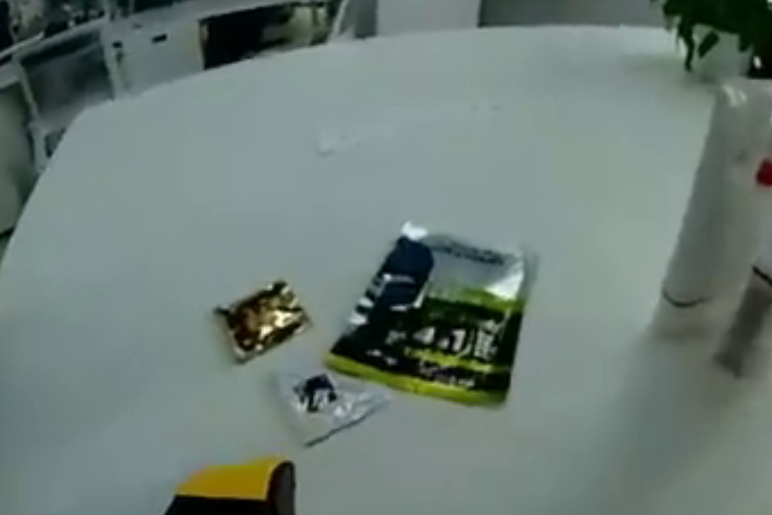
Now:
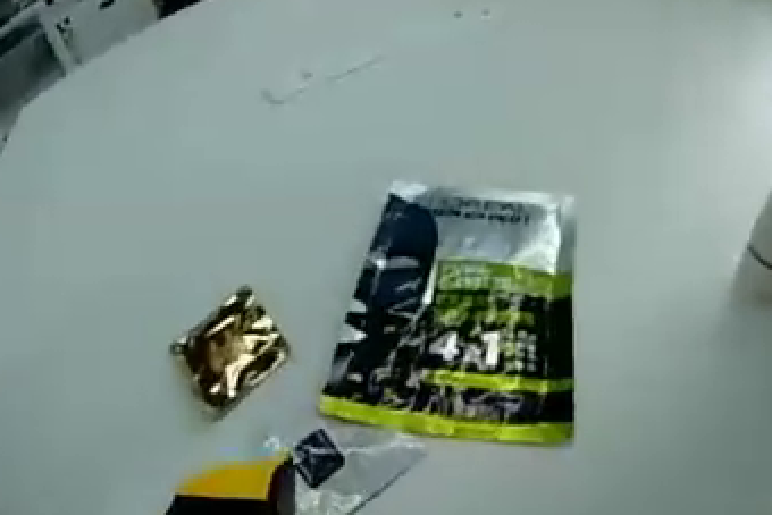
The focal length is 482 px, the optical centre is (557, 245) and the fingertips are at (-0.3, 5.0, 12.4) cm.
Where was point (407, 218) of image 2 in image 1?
[411, 251]
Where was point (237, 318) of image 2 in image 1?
[272, 299]
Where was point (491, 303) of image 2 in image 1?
[463, 312]
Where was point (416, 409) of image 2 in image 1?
[396, 372]
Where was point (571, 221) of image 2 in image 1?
[533, 266]
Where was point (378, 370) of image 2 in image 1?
[373, 345]
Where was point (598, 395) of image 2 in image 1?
[532, 382]
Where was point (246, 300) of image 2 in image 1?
[281, 289]
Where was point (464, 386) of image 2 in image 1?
[434, 362]
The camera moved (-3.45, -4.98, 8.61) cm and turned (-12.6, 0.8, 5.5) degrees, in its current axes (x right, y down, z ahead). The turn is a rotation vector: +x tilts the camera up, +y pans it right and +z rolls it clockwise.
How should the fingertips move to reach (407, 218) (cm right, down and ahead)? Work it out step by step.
Same point in image 1: (411, 251)
Lens distortion: small
With the camera's turn undone = (411, 251) rotated by (12.6, -0.8, -5.5) degrees = (397, 158)
Disparity in y = 158 - 218 = -60 px
Pixels from centre = 158 - 245 = -87 px
Depth = (focal length * move down - pixels from centre * move ahead) / disparity = (482 * (-4.98) - (-87) * 8.61) / (-60) = (-2400.36 - (-749.07)) / (-60) = -1651.29 / (-60) = 27.5 cm
Right of the camera ≈ -8.9 cm
Down from the camera ≈ -1.6 cm
From the fingertips = (right, down, depth) - fingertips = (-8.9, -1.6, 27.5) - (-0.3, 5.0, 12.4) = (-8.6, -6.6, 15.1) cm
Between the fingers? no
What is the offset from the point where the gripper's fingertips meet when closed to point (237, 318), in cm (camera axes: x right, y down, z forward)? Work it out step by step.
Same point in image 1: (272, 299)
Lens distortion: significant, but it mostly cancels in the depth
With the camera's turn undone = (272, 299) rotated by (12.6, -0.8, -5.5) degrees = (266, 220)
Disparity in y = 220 - 318 = -98 px
Pixels from centre = 220 - 245 = -25 px
Depth = (focal length * move down - pixels from centre * move ahead) / disparity = (482 * (-4.98) - (-25) * 8.61) / (-98) = (-2400.36 - (-215.25)) / (-98) = -2185.11 / (-98) = 22.3 cm
Right of the camera ≈ -17.9 cm
Down from the camera ≈ 4.1 cm
From the fingertips = (right, down, depth) - fingertips = (-17.9, 4.1, 22.3) - (-0.3, 5.0, 12.4) = (-17.6, -0.9, 9.9) cm
Between the fingers? no
